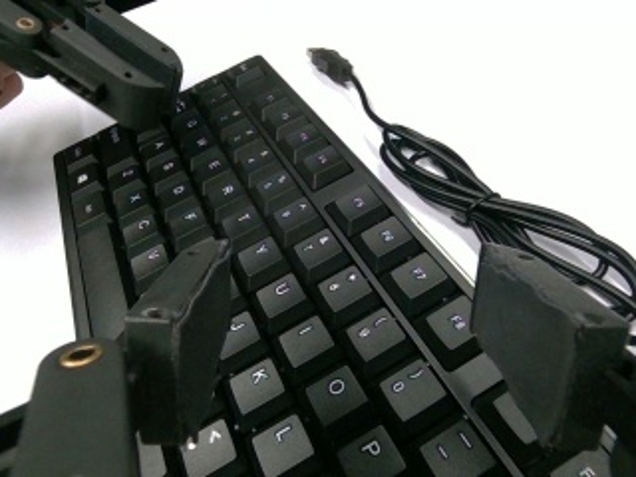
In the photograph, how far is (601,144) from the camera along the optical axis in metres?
0.186

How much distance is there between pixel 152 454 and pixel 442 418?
0.074 meters

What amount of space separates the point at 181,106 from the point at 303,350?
0.158 m

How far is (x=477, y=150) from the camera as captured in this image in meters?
0.197

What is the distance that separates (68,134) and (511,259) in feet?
0.891

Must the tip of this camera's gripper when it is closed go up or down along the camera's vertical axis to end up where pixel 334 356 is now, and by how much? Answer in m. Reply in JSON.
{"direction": "down", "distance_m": 0.029}

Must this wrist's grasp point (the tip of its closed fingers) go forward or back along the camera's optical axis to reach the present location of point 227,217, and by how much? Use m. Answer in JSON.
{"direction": "forward", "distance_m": 0.059}

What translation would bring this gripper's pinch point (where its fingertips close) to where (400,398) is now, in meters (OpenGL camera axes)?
(0.016, -0.037, -0.004)

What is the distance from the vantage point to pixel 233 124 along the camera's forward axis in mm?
208

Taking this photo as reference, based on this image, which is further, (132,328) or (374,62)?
(374,62)

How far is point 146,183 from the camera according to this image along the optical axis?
0.198m

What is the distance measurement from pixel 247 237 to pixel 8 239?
141 mm

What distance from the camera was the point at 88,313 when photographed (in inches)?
6.38

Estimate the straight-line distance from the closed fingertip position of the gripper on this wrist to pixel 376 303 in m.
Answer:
0.031

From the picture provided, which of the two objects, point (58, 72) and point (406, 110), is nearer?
point (58, 72)

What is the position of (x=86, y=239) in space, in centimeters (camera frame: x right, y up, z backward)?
(-9.9, 0.0, -18.2)

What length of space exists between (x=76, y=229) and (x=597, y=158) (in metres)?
0.225

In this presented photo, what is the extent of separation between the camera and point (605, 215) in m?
0.165

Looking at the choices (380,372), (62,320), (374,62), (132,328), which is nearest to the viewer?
(132,328)

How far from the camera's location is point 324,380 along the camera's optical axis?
124 mm

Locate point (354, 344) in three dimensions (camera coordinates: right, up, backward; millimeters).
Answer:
(11, -32, -129)

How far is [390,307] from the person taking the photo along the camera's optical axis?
0.137 m

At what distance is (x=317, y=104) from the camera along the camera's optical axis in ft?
0.793

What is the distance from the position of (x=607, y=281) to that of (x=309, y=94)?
17.5 cm

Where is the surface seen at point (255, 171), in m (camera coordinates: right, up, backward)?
(-0.027, 0.028, -0.184)

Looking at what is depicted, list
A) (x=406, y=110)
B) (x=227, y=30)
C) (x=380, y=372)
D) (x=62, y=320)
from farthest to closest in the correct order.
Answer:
1. (x=227, y=30)
2. (x=406, y=110)
3. (x=62, y=320)
4. (x=380, y=372)
